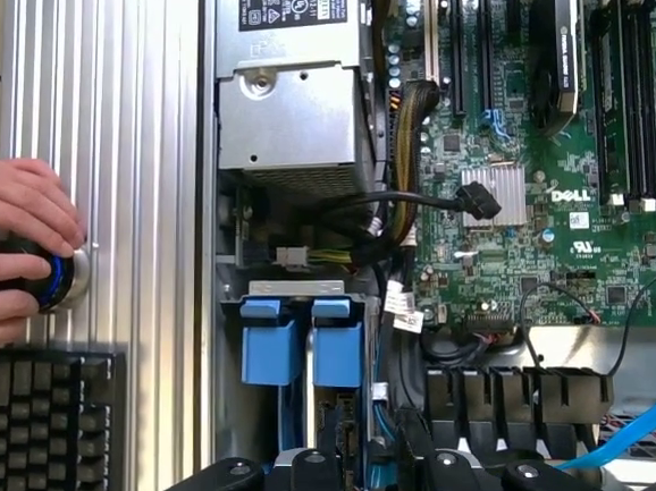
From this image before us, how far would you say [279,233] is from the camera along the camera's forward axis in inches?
10.39

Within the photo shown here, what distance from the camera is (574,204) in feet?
1.02

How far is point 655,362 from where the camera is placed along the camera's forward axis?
11.98 inches

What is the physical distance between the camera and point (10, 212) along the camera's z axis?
13.08 inches

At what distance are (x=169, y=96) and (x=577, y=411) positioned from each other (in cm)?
38.4

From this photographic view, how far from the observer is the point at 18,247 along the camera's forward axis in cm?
34.9

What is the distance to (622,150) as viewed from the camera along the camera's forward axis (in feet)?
0.93

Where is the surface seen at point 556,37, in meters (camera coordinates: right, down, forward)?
(0.133, -0.121, 0.258)

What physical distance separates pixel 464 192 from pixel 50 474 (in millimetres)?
368

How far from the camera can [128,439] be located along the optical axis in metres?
0.37

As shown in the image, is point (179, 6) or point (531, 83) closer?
point (531, 83)

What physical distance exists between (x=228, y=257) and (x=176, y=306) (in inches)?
7.38

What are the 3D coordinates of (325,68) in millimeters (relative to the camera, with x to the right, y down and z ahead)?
(-1, -78, 198)

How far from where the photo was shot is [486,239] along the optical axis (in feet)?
1.05

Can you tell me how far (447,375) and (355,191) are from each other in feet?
0.38

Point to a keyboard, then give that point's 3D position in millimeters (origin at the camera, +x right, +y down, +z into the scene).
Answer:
[40,431], at (-224, 145, 344)

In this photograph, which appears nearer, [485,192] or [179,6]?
[485,192]

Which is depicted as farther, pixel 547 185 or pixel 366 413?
pixel 547 185
